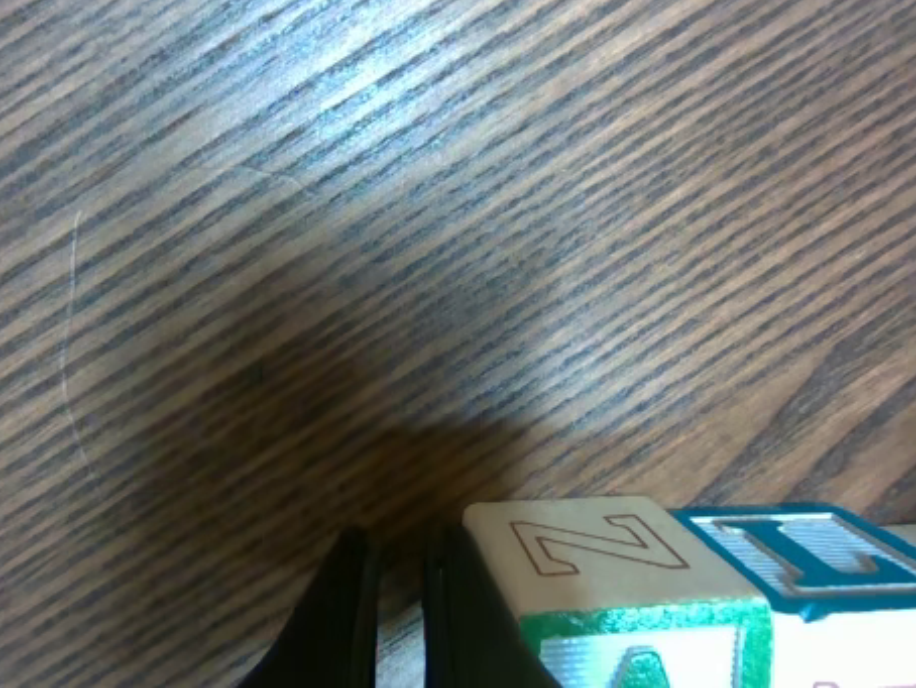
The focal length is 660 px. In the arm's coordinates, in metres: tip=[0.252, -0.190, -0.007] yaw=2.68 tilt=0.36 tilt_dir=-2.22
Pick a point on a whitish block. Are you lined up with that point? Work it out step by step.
Whitish block: at (640, 616)
Where the gripper would land: (386, 547)
Error right in the image ~ 0.026 m
Error up in the image ~ 0.005 m, ignoring height (the point only appears below the landing spot because of the viewpoint)
Image right, in the arm's axes = (cos(yaw), sin(yaw)) = (cos(2.68), sin(2.68)) = (-0.895, 0.445)
Image up, in the arm's axes = (-sin(yaw), cos(yaw)) = (-0.445, -0.895)
Move = error right * image right + error up * image up = 0.026 * (-0.895, 0.445) + 0.005 * (-0.445, -0.895) = (-0.025, 0.007) m
New position = tip + move = (0.252, -0.190) + (-0.025, 0.007) = (0.227, -0.183) m
Length of the move = sqrt((-0.025)**2 + 0.007**2) = 0.026 m
Lined up (within 0.02 m)? 0.026 >= 0.02, so no
